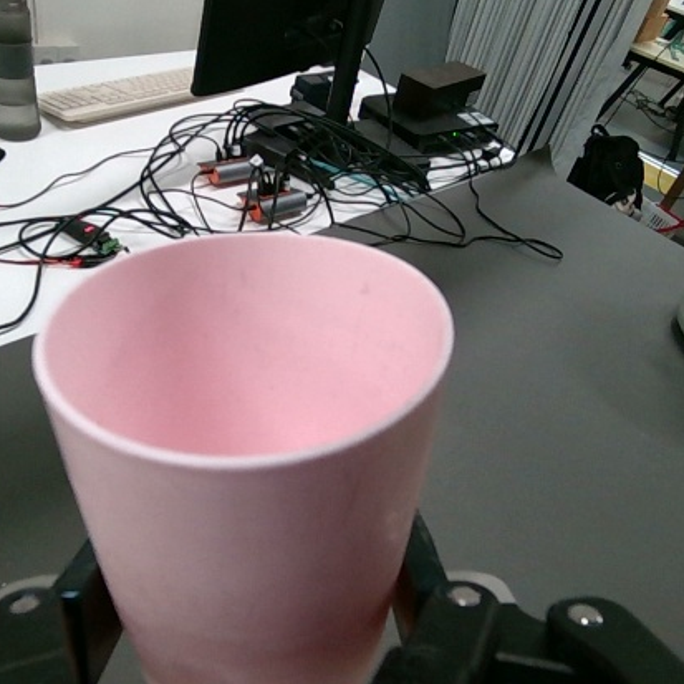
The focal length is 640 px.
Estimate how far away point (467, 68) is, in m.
1.363
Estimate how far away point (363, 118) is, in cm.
126.5
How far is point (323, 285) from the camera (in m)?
0.140
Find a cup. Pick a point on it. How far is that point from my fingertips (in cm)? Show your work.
Where the fingertips would meet: pixel (265, 564), depth ≈ 16.4 cm
Cup: pixel (250, 464), depth ≈ 8.0 cm
Forward = object depth - fingertip depth = 8.0 - 16.4 = -8.4 cm
Right of the fingertips ≈ 0.4 cm
Down from the fingertips ≈ -4.5 cm
Total distance = √(forward² + right² + down²) = √((-8.4)² + 0.4² + (-4.5)²) = 9.5 cm
